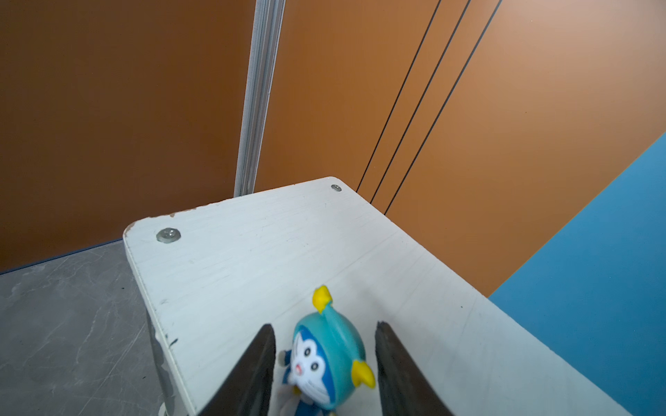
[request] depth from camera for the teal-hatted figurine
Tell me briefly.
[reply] It's roughly 77 mm from the lens.
